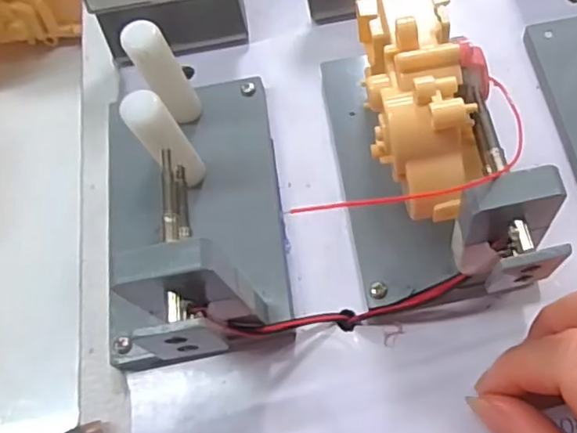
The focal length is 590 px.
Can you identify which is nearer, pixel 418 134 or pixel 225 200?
pixel 418 134

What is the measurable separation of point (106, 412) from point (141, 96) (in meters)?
0.12

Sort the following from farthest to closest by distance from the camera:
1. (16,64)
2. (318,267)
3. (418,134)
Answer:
(16,64)
(318,267)
(418,134)

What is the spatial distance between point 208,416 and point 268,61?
16.5cm

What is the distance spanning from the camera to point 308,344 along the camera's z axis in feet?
0.77

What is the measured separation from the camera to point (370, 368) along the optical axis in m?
0.23

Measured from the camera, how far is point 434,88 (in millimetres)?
174

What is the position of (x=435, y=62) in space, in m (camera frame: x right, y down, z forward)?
(0.047, -0.048, 0.179)

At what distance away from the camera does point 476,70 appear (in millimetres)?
180

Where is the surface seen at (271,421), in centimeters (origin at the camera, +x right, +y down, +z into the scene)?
(-0.5, 7.6, 22.5)

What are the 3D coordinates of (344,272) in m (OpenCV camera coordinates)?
(0.024, 0.023, 0.242)

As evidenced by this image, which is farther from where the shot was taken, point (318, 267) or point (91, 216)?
point (91, 216)

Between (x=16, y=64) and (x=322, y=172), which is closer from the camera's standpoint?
(x=322, y=172)

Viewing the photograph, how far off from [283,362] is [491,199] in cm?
11.4

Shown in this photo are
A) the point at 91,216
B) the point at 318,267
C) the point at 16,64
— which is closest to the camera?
the point at 318,267

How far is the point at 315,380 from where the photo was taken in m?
0.23

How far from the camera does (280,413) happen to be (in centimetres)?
22.6

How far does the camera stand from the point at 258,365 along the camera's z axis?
23.4 centimetres

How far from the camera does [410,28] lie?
0.598 ft

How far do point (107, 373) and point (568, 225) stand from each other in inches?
7.69

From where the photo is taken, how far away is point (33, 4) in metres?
0.38

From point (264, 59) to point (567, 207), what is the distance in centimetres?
16.0
